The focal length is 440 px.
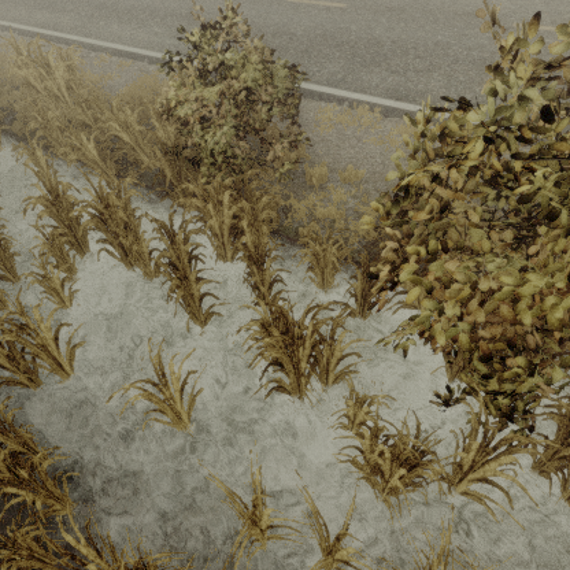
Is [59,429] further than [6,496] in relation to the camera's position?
Yes

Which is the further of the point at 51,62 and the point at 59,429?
the point at 51,62

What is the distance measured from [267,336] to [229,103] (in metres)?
3.82

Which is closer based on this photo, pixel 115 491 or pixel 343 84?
pixel 115 491

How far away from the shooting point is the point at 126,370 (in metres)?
6.15

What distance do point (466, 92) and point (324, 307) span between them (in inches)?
265

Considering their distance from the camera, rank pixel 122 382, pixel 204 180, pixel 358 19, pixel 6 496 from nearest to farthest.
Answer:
1. pixel 6 496
2. pixel 122 382
3. pixel 204 180
4. pixel 358 19

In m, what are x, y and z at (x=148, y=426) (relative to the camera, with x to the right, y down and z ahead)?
(-1.82, 1.89, 5.54)

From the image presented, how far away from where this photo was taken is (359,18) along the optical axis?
11609 mm

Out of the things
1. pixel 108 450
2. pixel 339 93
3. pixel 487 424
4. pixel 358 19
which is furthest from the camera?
pixel 358 19

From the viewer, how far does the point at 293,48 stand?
36.2 ft

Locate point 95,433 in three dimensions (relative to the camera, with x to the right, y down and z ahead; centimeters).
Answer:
(-253, 198, 549)

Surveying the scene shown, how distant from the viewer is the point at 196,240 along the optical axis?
7873mm

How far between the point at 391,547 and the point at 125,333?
462cm

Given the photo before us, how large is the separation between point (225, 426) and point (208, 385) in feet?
2.17

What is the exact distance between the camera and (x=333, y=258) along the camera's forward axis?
6.02 meters

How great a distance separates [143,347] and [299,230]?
308 cm

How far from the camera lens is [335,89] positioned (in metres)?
9.75

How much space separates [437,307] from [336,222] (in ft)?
11.5

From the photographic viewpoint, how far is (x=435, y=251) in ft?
13.0

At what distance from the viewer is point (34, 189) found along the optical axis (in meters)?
9.19

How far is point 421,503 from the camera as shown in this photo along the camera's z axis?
4847 mm

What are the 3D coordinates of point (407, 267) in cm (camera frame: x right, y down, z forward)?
(108, -13, 408)
